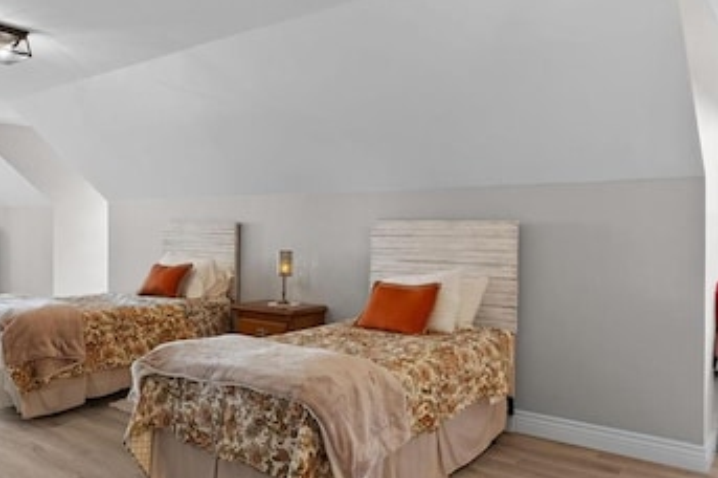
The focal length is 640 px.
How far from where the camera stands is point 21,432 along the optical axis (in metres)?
3.90

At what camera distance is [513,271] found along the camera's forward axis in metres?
4.13

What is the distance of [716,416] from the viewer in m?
3.88

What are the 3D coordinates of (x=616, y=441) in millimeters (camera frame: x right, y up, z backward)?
(1461, -1148, -3832)

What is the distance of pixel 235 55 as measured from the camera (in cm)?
417

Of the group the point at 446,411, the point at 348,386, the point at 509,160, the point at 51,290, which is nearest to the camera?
the point at 348,386

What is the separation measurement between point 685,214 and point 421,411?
6.15 ft

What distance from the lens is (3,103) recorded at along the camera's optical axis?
584 cm

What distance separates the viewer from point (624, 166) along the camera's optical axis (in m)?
3.77

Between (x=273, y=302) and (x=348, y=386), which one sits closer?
(x=348, y=386)

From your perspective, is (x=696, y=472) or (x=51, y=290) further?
(x=51, y=290)

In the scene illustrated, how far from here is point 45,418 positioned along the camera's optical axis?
4.22m

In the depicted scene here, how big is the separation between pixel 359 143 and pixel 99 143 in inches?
112

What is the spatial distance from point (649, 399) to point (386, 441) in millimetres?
1826

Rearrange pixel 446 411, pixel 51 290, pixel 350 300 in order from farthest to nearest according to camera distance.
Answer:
1. pixel 51 290
2. pixel 350 300
3. pixel 446 411

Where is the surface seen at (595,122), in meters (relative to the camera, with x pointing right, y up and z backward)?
(1.32, 0.66, -3.64)

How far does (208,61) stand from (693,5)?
2926 millimetres

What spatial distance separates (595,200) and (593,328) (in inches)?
30.0

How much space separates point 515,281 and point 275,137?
2084mm

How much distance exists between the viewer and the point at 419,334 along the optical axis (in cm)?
384

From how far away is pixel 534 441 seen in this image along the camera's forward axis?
4010 millimetres

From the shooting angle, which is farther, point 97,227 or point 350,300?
point 97,227

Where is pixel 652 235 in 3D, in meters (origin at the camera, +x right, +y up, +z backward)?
(1.65, 0.03, -3.75)
